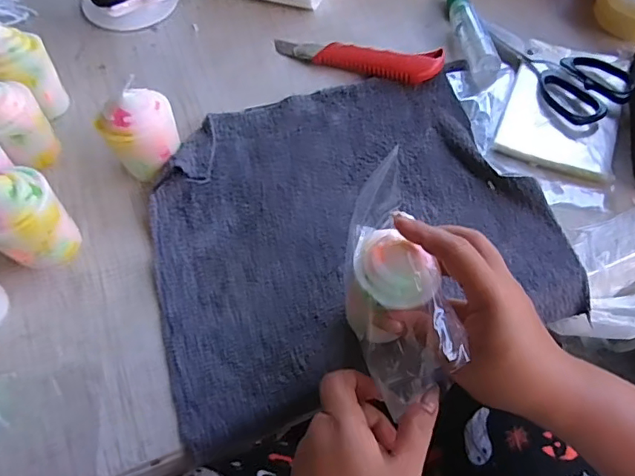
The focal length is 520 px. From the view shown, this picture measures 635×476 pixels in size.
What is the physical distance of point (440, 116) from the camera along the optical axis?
0.483 m

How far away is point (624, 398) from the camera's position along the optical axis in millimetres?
280

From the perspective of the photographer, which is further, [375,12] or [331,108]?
[375,12]

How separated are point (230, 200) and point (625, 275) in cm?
33.8

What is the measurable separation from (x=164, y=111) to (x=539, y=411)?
36.3 cm

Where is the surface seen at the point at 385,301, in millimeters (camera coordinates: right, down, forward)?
(43, 40, 315)

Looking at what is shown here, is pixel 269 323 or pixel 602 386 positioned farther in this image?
pixel 269 323

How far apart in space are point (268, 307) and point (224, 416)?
0.084m

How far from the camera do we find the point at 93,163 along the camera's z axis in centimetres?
50.0

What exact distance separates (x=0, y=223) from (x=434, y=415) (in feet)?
1.043

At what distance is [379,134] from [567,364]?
0.890 feet

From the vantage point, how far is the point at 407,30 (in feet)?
1.867

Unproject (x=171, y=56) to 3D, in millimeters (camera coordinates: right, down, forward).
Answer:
(-139, -178, 569)

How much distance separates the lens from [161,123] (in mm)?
452

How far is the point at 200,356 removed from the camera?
383 mm

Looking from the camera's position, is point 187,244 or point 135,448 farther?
point 187,244

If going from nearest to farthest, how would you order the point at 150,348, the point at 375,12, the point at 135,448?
the point at 135,448
the point at 150,348
the point at 375,12

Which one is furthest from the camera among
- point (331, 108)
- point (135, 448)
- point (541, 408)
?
point (331, 108)

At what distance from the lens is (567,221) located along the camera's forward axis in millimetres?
408

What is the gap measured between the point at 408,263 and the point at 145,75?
367 millimetres

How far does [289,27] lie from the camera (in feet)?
1.893

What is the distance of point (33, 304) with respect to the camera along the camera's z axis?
0.425 meters

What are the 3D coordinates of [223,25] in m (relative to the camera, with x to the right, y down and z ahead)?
(-0.092, -0.218, 0.588)
